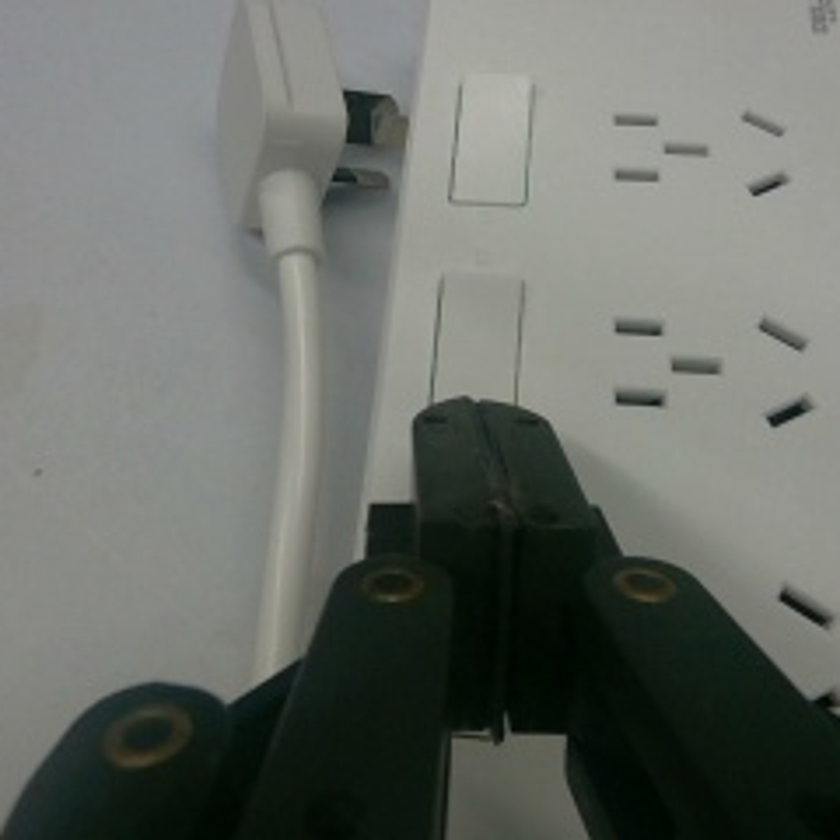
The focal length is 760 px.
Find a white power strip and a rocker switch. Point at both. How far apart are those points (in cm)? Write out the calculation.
White power strip: at (698, 264), depth ≈ 12.9 cm
Rocker switch: at (477, 344), depth ≈ 12.5 cm
Offset in the image plane ≈ 4.1 cm
Depth offset = 12.9 - 12.5 = 0.4 cm
Straight-line distance = √(offset in the image plane² + depth offset²) = √(4.1² + 0.4²) = 4.1 cm
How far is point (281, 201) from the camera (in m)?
0.141
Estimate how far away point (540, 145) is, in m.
0.140
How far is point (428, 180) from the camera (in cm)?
13.9
